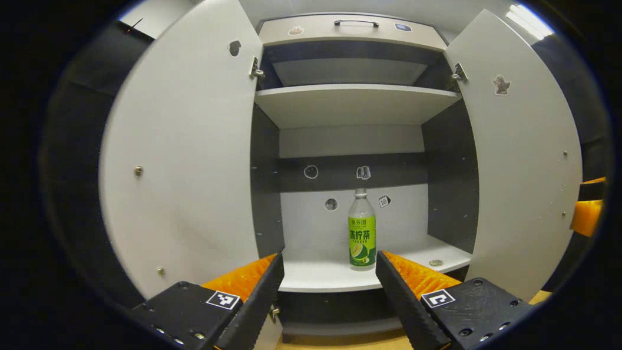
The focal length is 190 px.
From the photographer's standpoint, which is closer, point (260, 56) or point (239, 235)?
point (239, 235)

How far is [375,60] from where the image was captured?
40.7 centimetres

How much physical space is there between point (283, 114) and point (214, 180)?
1.068 ft

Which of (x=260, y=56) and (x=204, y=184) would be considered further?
(x=260, y=56)

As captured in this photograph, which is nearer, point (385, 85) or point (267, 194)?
point (385, 85)

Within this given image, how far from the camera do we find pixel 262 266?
0.129 metres

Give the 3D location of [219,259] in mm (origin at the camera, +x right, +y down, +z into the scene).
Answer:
(-118, 120, 195)

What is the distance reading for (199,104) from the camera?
17.3 cm

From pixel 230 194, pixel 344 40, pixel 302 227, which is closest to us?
pixel 230 194

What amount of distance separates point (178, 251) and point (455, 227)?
0.578m

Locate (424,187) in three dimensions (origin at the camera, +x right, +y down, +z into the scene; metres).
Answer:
(0.382, 0.051, 0.550)

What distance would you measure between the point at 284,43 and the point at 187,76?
1.045 ft

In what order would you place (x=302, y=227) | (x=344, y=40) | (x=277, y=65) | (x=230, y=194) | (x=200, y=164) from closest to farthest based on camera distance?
1. (x=200, y=164)
2. (x=230, y=194)
3. (x=344, y=40)
4. (x=277, y=65)
5. (x=302, y=227)

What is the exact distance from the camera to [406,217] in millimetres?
552

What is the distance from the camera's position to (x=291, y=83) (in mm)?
554

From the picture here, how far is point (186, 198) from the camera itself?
15.7 cm

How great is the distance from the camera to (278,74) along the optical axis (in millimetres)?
491

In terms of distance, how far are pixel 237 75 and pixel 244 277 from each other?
0.306 meters

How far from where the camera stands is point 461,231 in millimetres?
352

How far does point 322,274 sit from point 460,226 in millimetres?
380

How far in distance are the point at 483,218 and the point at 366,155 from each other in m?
0.399

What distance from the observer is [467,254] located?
308mm

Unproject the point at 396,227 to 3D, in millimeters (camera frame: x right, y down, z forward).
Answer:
(279, 198, 553)
